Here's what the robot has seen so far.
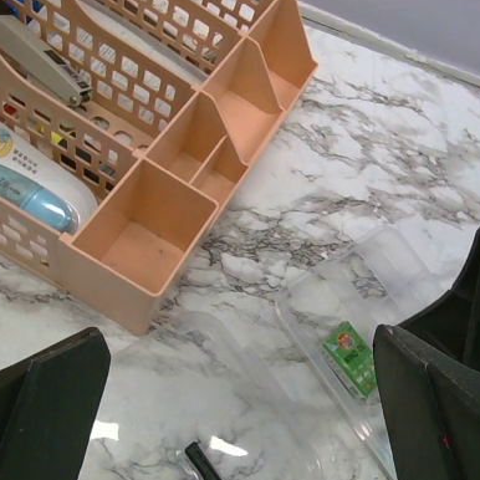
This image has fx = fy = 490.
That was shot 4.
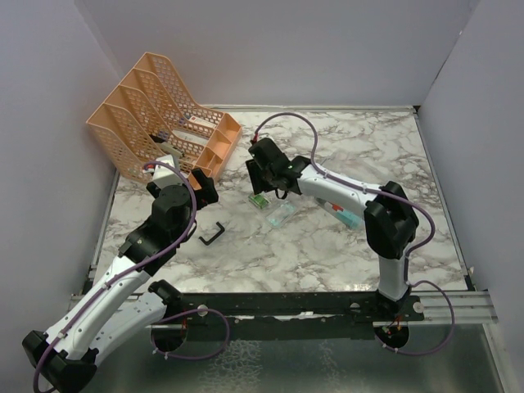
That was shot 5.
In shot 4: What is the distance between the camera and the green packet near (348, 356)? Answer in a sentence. Relative to the camera, the green packet near (348, 356) sits at a depth of 0.398 m.
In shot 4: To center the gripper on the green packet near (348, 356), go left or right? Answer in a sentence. To center on the green packet near (348, 356), the arm must translate right.
